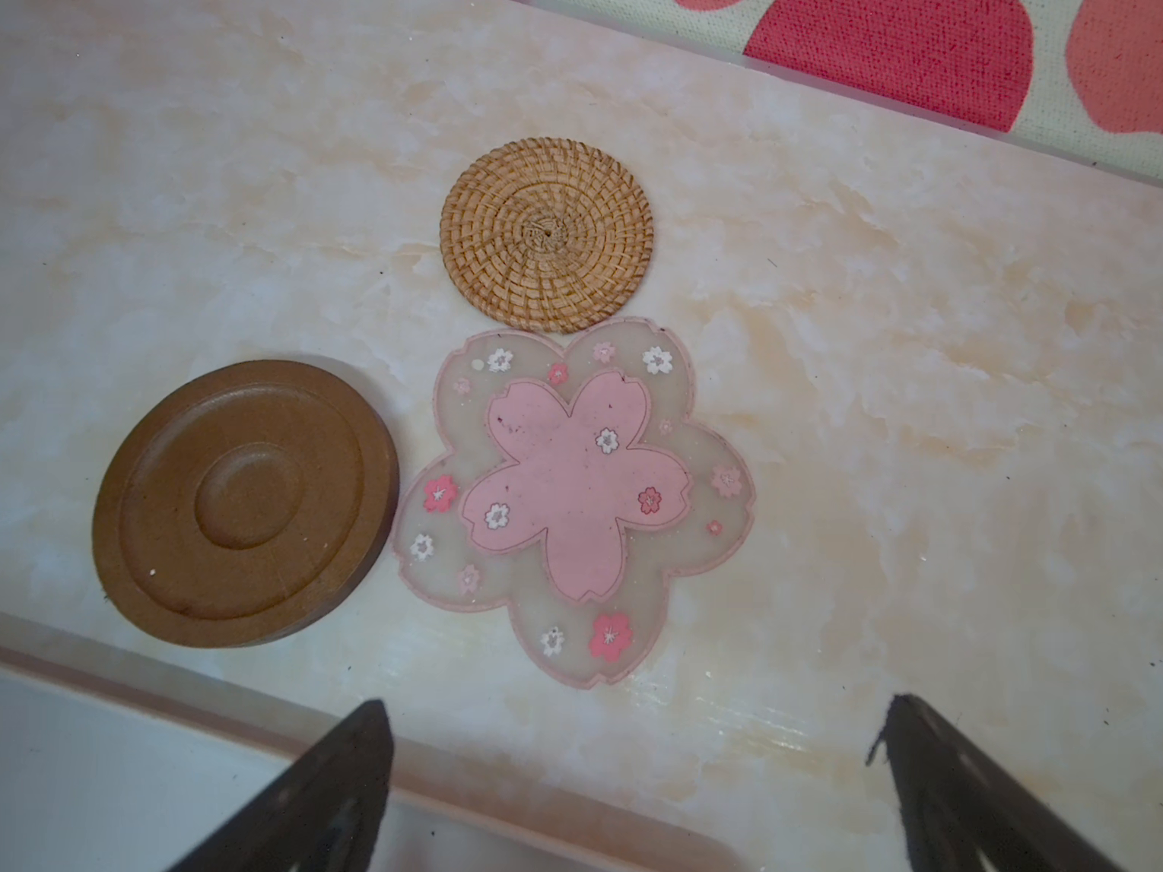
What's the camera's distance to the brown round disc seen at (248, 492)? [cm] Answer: 21.0 centimetres.
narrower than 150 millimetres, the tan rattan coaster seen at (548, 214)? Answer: Yep.
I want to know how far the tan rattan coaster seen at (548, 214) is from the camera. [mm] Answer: 266 millimetres.
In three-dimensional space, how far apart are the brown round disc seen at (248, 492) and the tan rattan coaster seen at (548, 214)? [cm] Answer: 18.2 centimetres.
